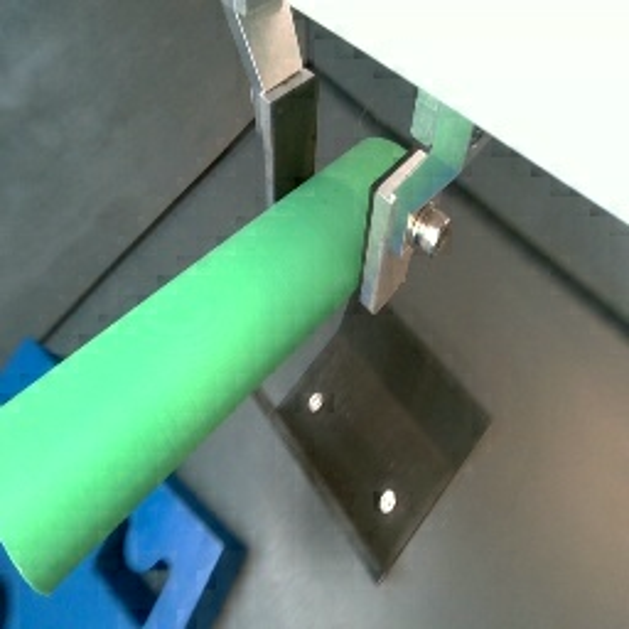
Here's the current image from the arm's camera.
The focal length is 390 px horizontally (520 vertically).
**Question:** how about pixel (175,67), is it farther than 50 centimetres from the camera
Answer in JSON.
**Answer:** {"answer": false}

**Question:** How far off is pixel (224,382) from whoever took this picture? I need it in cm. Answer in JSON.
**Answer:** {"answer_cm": 12.0}

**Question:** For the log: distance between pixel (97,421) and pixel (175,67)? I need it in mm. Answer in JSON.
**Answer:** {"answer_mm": 360}

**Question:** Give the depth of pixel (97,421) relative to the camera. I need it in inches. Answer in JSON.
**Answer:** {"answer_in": 4.0}

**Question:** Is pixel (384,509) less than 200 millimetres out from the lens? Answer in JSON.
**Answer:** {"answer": false}

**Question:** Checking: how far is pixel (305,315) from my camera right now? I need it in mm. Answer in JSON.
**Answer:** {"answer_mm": 136}

